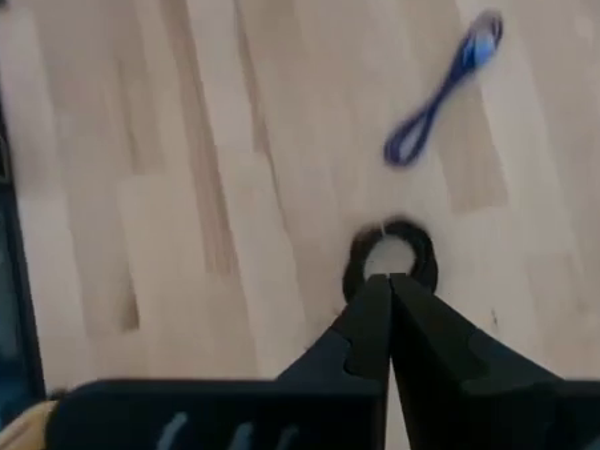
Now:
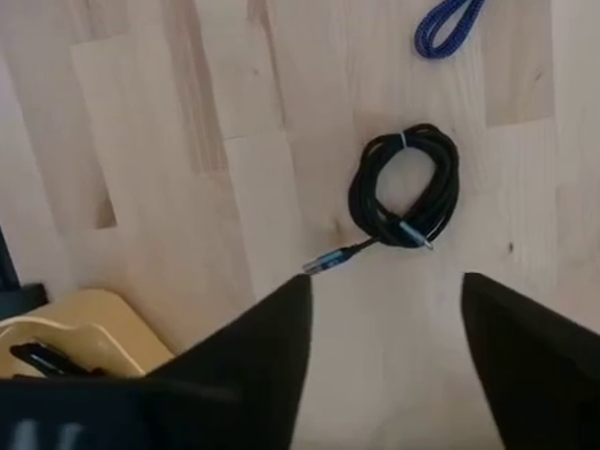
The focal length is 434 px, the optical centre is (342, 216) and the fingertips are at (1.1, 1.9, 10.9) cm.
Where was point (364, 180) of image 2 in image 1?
[354, 268]
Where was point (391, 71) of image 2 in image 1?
[369, 180]
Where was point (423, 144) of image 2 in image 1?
[400, 232]
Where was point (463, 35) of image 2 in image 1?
[422, 144]
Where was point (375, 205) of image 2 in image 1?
[366, 289]
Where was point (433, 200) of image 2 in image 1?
[415, 280]
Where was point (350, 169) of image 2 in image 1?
[342, 262]
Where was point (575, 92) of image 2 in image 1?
[521, 182]
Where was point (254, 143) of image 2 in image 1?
[261, 245]
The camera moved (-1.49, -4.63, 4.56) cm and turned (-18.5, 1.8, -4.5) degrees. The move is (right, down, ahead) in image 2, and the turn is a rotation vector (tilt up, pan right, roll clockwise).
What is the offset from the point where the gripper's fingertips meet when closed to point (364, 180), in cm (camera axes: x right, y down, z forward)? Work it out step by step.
In image 1: (354, 268)
Lens distortion: small
Without the rotation = (354, 268) rotated by (18.5, -1.8, 4.5) degrees = (342, 127)
Shift in y = 127 - 180 = -53 px
Pixels from centre = 127 - 216 = -89 px
Depth = (focal length × move down - pixels from centre × move ahead) / shift = (434 × (-4.63) - (-89) × 4.56) / (-53) = (-2009.42 - (-405.84)) / (-53) = -1603.58 / (-53) = 30.3 cm
Right of the camera = (x - centre x) × depth / focal length = (364 - 342) × 30.3 / 434 = 1.5 cm
Down from the camera = (y - centre y) × depth / focal length = (180 - 216) × 30.3 / 434 = -2.5 cm
Offset = (right, down, depth) - fingertips = (1.5, -2.5, 30.3) - (1.1, 1.9, 10.9) = (0.4, -4.4, 19.4) cm
Between the fingers? no
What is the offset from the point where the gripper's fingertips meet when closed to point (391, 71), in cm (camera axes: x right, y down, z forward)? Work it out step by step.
In image 1: (369, 180)
Lens distortion: small
Without the rotation = (369, 180) rotated by (18.5, -1.8, 4.5) degrees = (366, 32)
Shift in y = 32 - 71 = -39 px
Pixels from centre = 32 - 216 = -184 px
Depth = (focal length × move down - pixels from centre × move ahead) / shift = (434 × (-4.63) - (-184) × 4.56) / (-39) = (-2009.42 - (-839.04)) / (-39) = -1170.38 / (-39) = 30.0 cm
Right of the camera = (x - centre x) × depth / focal length = (391 - 342) × 30.0 / 434 = 3.4 cm
Down from the camera = (y - centre y) × depth / focal length = (71 - 216) × 30.0 / 434 = -10.0 cm
Offset = (right, down, depth) - fingertips = (3.4, -10.0, 30.0) - (1.1, 1.9, 10.9) = (2.3, -11.9, 19.1) cm
Between the fingers? no
